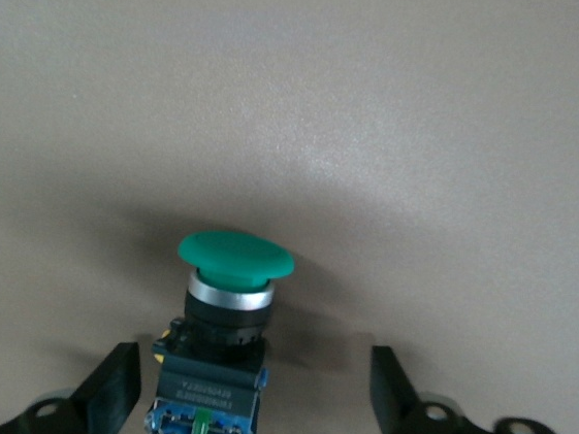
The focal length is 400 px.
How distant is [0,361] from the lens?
0.16 metres

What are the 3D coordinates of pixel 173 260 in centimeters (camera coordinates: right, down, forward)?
(-4.5, 1.7, 15.5)

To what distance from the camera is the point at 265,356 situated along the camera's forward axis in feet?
0.52

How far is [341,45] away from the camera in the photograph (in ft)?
0.49

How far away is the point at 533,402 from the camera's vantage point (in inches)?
6.30

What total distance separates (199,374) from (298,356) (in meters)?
0.04

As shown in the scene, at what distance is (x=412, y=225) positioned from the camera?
0.15 m

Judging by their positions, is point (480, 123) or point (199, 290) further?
point (480, 123)

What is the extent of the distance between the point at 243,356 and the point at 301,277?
0.04m

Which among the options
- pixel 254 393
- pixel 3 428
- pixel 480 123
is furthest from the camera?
pixel 480 123

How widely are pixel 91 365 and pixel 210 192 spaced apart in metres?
0.08

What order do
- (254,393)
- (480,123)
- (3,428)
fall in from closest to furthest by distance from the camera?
(3,428) < (254,393) < (480,123)

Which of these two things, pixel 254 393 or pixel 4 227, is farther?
pixel 4 227

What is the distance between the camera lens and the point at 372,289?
156 millimetres

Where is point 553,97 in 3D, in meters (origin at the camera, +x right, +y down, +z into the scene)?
(0.100, -0.045, 0.150)

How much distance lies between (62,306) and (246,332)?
0.258ft

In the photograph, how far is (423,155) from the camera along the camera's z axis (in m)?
0.15

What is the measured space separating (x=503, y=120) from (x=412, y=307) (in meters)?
0.08

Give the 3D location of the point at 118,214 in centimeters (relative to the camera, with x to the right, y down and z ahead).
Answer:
(-6.6, -0.1, 15.3)

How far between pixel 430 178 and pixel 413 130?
0.02m

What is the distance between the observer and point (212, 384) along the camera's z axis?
0.423 feet

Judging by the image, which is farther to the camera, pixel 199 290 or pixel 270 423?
pixel 270 423

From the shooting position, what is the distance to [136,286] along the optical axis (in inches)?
6.12
